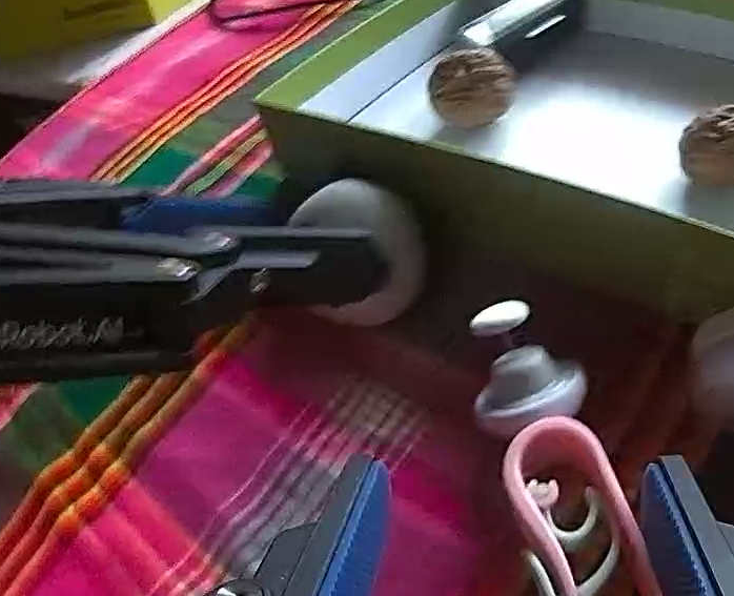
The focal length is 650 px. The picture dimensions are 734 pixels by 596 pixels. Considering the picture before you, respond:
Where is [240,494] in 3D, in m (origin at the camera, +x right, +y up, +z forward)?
(-0.034, -0.050, 0.160)

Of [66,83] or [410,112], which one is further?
[66,83]

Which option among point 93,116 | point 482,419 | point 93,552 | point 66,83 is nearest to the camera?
point 482,419

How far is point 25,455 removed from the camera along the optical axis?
0.631 ft

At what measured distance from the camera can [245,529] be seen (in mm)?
153

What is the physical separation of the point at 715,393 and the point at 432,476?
0.07 m

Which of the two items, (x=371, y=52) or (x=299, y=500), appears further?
(x=371, y=52)

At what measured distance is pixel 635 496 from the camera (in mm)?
129

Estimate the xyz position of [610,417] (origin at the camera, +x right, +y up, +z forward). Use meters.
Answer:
(0.057, -0.029, 0.144)

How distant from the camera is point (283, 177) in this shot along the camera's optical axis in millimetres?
246

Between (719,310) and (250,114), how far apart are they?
22.9 cm

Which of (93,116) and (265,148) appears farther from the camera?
(93,116)

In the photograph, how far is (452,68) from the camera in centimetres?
22.0

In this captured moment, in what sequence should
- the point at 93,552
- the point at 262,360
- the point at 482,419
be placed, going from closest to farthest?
1. the point at 482,419
2. the point at 93,552
3. the point at 262,360

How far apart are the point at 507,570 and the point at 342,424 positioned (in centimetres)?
5.8

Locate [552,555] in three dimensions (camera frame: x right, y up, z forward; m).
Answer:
(0.033, -0.049, 0.111)

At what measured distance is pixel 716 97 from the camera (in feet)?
0.69

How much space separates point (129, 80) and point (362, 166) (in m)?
0.26

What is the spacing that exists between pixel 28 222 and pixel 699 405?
0.18 m

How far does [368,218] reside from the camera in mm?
176

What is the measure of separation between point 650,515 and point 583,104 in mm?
173

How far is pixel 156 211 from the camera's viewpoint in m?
0.18

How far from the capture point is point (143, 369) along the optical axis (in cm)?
11.1
